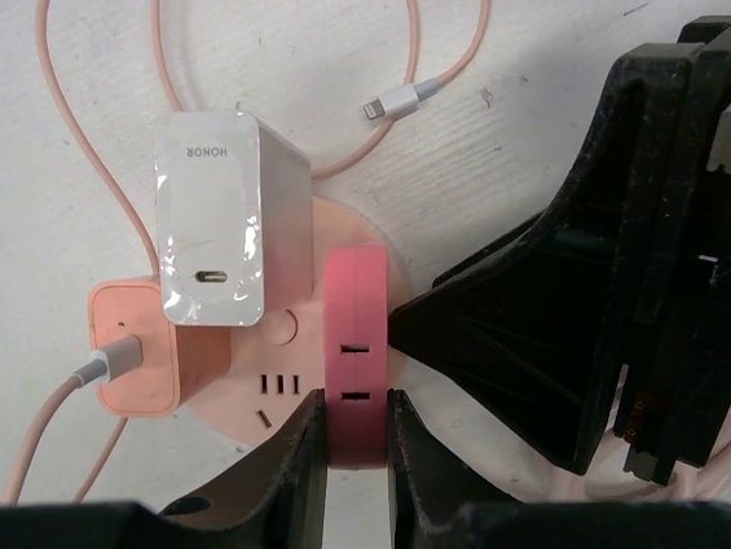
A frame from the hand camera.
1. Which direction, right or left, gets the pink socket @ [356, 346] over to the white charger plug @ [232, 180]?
left
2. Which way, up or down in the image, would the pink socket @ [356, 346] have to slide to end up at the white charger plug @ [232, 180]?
up
